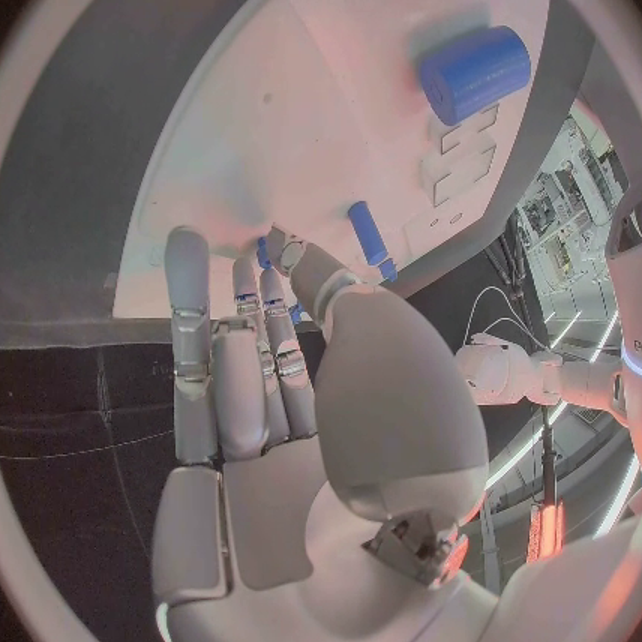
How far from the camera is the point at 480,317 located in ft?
2.058

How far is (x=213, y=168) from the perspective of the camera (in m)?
0.089

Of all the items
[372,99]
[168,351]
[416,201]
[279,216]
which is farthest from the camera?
[168,351]

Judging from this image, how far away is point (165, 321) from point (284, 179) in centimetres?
19.0

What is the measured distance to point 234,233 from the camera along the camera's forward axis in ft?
0.451

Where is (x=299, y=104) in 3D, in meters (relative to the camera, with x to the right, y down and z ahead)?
(-0.011, -0.085, 0.077)

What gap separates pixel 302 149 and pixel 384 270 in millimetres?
197

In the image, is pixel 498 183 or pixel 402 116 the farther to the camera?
pixel 498 183

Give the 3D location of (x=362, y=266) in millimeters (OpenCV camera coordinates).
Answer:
(57, -61, 275)

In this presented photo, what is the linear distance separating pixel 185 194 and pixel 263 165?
0.153ft

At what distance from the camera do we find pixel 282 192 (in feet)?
0.409

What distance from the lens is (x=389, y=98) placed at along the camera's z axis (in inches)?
3.31

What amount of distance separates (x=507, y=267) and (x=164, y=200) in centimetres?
96.1

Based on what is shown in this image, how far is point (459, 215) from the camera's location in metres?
0.236

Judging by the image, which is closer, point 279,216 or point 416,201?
point 279,216

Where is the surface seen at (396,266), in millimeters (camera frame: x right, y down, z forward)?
(129, -75, 328)

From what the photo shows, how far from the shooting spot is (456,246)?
403mm

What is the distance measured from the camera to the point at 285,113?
7.9cm

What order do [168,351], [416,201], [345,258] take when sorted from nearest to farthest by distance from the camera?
[416,201]
[345,258]
[168,351]

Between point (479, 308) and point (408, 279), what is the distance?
16.11 inches

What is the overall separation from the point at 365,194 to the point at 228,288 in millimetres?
150

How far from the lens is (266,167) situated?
103 mm

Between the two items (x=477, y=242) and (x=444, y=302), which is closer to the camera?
(x=477, y=242)
